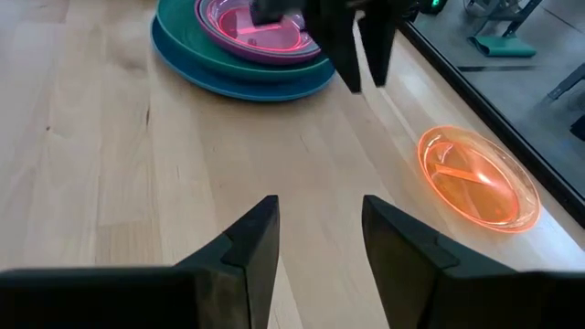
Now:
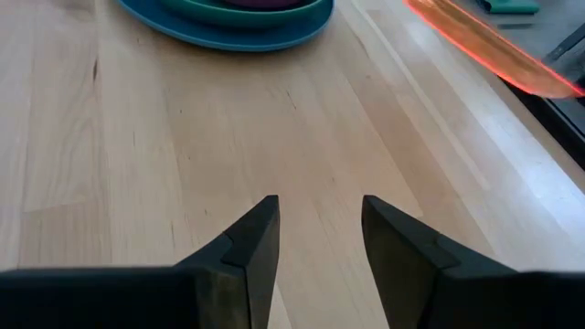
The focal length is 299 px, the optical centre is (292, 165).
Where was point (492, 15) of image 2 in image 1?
[490, 58]
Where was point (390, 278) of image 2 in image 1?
on the gripper
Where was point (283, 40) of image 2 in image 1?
[296, 92]
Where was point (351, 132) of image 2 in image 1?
[353, 168]
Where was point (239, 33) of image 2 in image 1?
[260, 86]
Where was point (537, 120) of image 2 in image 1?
[518, 158]
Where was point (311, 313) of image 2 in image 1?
[319, 314]
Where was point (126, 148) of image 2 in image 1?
[172, 178]
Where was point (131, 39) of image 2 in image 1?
[174, 92]
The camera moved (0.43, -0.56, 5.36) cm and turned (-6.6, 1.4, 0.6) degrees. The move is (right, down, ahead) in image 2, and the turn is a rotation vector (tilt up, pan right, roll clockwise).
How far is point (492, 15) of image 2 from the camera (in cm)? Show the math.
Match in image 1: (490, 58)
Lens distortion: small
Corrected for the turn = (490, 58) rotated by (6.6, -1.4, -0.6) degrees = (488, 17)
Shift in x = 488 - 492 = -4 px, too small to triangulate
Depth by eye ≈ 282.5 cm
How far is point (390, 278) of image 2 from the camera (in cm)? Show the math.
Match in image 1: it moves with the camera, so can't triangulate
Depth by eye ≈ 8.2 cm
